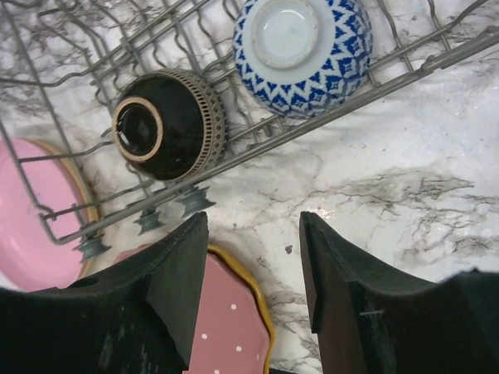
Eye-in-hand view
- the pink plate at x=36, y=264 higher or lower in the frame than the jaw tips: lower
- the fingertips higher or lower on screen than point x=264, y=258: higher
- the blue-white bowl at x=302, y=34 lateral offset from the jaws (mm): 30 right
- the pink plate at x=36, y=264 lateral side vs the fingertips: left
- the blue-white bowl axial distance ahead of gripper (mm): 135
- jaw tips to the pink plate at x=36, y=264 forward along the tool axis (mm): 106
